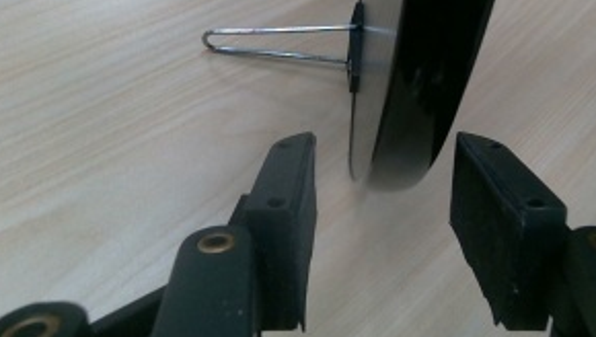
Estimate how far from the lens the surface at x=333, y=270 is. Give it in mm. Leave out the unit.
182

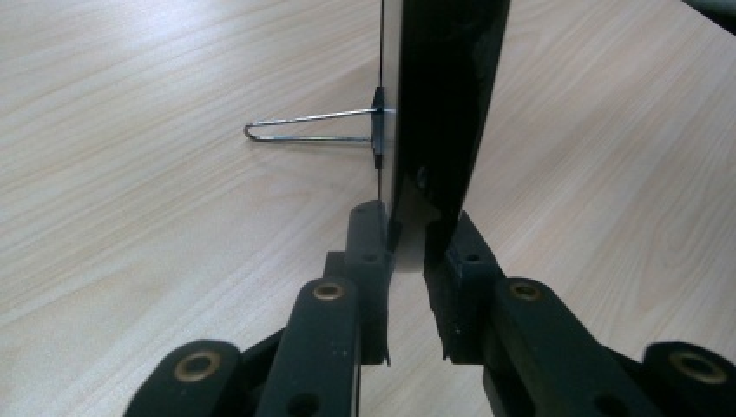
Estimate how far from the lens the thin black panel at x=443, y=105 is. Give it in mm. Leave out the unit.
58

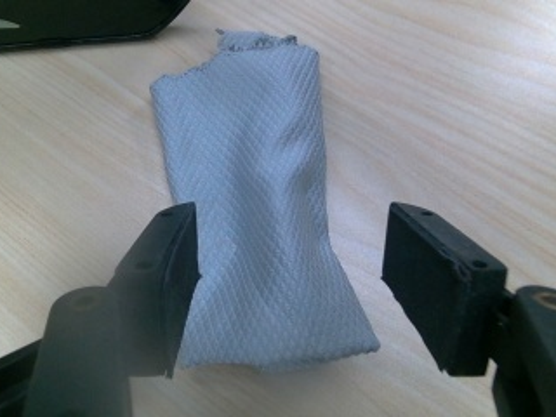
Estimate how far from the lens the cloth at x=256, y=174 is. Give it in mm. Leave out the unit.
142

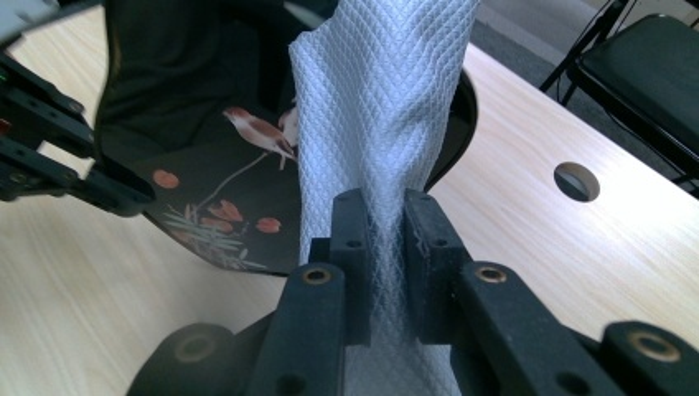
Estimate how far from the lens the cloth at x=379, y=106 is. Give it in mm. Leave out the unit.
93

